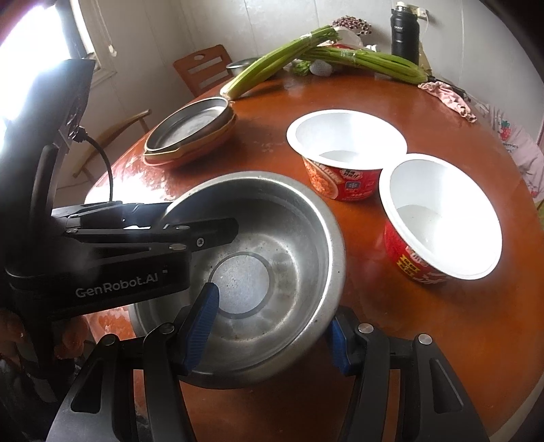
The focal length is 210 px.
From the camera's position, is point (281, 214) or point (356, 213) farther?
point (356, 213)

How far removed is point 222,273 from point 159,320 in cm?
6.0

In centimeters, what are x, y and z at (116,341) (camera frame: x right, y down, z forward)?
(-6.4, 4.6, 6.3)

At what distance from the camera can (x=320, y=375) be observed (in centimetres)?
10.9

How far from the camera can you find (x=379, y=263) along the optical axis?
0.146m

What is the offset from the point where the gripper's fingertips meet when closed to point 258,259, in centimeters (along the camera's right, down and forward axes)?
(-0.8, -1.7, 2.4)

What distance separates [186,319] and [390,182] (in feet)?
0.462

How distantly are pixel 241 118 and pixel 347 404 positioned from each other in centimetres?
40.5

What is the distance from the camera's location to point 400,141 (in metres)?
0.146

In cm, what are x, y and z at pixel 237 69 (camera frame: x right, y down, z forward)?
(-8.2, -44.1, 43.9)

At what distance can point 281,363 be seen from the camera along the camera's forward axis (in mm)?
78

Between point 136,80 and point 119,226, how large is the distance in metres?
1.219

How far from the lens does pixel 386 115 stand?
276mm

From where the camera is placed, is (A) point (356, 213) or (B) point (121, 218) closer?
(B) point (121, 218)

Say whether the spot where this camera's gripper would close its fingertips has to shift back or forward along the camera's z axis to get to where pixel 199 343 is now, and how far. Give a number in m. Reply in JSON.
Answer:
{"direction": "back", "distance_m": 0.048}

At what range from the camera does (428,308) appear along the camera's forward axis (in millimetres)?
116

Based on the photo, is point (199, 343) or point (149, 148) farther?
point (149, 148)

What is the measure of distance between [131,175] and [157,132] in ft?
0.292

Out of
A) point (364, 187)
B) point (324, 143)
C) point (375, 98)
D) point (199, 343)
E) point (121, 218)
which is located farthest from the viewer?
point (375, 98)

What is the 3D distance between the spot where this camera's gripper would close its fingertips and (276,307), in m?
0.014

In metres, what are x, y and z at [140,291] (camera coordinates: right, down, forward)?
(-0.048, 0.022, 0.066)

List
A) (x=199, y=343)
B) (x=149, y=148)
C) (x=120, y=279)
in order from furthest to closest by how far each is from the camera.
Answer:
(x=149, y=148) → (x=199, y=343) → (x=120, y=279)

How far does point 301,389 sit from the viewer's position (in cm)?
10.6

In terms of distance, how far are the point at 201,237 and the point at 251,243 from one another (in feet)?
0.175

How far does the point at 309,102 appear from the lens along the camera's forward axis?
33.1 centimetres

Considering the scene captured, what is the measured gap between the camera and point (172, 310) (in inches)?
5.29

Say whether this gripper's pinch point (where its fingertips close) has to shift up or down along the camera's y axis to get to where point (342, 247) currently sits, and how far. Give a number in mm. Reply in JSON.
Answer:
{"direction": "up", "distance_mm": 29}
